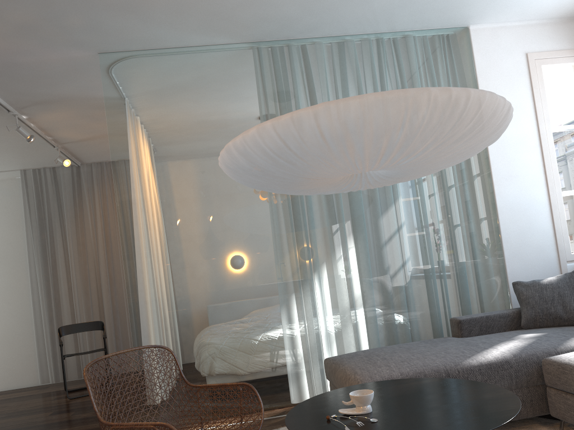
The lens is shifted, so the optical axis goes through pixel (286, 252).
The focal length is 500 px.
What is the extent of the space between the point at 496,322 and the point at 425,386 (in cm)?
162

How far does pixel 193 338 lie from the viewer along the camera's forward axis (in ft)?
11.7

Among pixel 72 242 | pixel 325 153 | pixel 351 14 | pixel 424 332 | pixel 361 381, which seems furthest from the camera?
pixel 72 242

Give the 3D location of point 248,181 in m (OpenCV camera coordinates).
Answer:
(-0.20, -0.36, 2.52)

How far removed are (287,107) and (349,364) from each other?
6.43 feet

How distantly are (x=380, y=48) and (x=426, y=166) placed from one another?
6.05 feet

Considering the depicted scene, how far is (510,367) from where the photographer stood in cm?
262

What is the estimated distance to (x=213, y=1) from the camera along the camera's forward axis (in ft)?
10.3

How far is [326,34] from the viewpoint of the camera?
149 inches

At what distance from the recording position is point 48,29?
10.5 feet

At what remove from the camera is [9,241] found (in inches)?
259

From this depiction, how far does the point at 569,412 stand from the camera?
242 cm

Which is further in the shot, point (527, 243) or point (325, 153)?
point (527, 243)

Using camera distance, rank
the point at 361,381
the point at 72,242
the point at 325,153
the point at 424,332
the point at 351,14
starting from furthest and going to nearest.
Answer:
1. the point at 72,242
2. the point at 424,332
3. the point at 351,14
4. the point at 361,381
5. the point at 325,153

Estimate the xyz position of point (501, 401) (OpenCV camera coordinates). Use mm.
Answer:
(749, 523, 1733)

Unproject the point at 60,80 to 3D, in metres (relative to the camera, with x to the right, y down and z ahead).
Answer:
(-1.81, -1.37, 3.97)

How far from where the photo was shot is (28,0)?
288 cm

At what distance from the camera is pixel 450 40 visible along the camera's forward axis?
155 inches

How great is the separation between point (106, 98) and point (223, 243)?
53.1 inches

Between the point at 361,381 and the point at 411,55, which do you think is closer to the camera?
the point at 361,381

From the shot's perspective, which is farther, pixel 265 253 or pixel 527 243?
pixel 527 243

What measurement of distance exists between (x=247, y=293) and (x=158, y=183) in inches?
40.3

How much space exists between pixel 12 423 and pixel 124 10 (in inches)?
145
